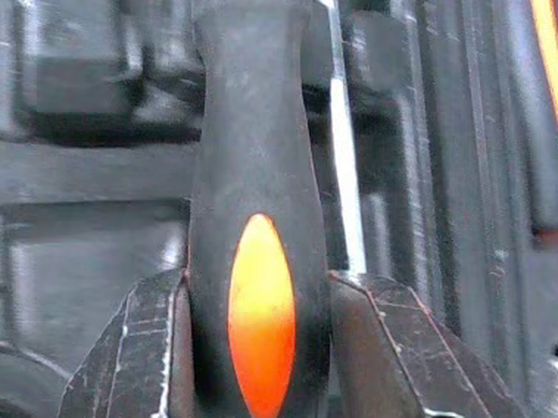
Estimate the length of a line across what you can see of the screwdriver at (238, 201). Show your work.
Real size ≈ 2.0 cm
Edges: (191, 204), (318, 197)
Size in pixels = √((318 - 191)² + (204 - 197)²) = 127 px
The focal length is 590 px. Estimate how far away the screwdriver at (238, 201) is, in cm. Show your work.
Depth = focal length · real size / size in pixels = 590 · 2.0 / 127 = 9.3 cm
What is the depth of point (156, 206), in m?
0.12
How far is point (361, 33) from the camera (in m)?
0.12
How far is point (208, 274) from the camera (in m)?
0.09
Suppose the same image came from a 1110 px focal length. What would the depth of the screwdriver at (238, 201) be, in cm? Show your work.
Depth = focal length · real size / size in pixels = 1110 · 2.0 / 127 = 17.5 cm
